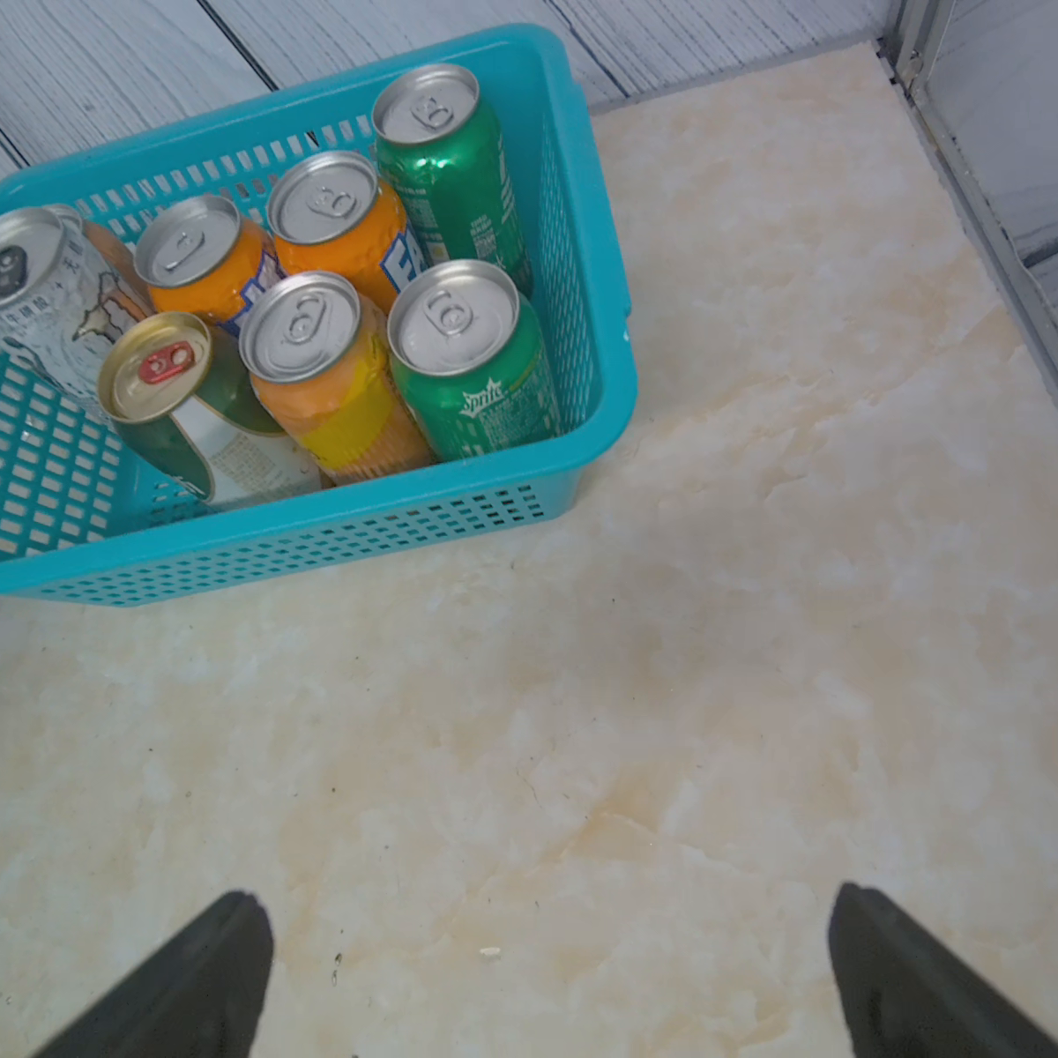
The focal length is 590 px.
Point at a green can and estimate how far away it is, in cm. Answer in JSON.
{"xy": [472, 368], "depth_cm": 22.2}
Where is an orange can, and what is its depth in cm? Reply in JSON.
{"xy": [337, 211], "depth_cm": 26.4}
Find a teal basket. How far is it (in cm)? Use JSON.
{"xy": [13, 501], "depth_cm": 31.0}
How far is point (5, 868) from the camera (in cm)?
30.7
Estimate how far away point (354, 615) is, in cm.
32.3
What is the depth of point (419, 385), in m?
0.232
